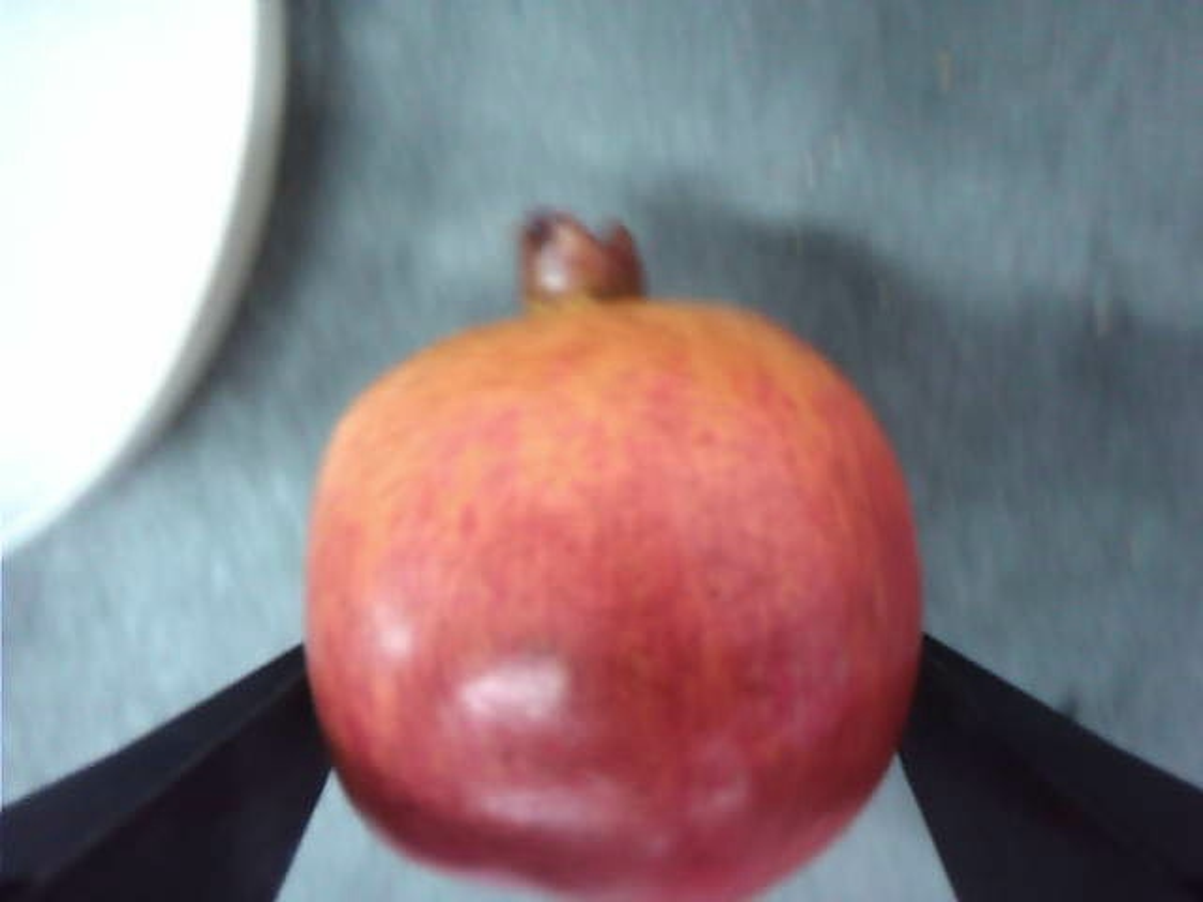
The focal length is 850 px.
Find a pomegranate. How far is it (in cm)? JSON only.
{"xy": [611, 585], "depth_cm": 7.8}
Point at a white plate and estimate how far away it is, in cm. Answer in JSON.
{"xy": [113, 226], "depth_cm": 17.8}
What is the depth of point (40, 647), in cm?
19.2
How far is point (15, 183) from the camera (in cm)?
18.4
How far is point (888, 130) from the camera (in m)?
0.14
